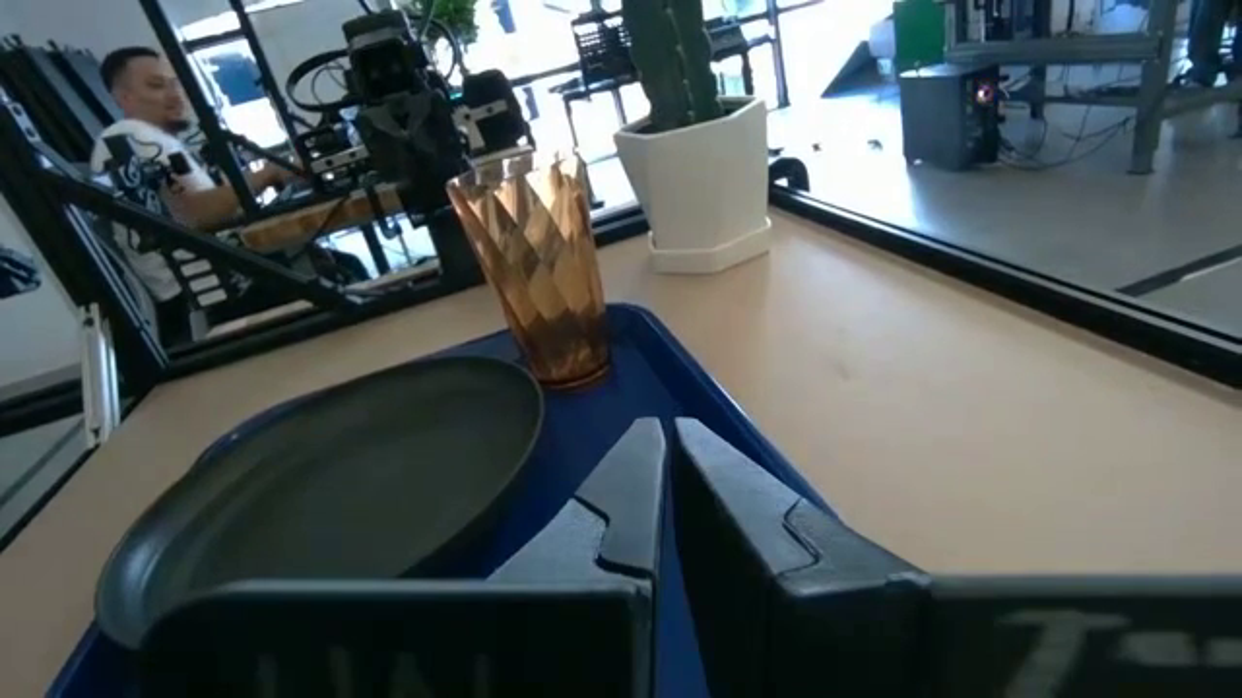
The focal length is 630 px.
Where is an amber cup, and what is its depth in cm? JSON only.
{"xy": [519, 196], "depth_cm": 41.7}
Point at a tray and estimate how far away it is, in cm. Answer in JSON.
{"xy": [656, 384], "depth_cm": 45.1}
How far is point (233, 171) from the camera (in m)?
1.962
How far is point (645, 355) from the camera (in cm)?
48.8
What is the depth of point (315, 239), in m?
1.876
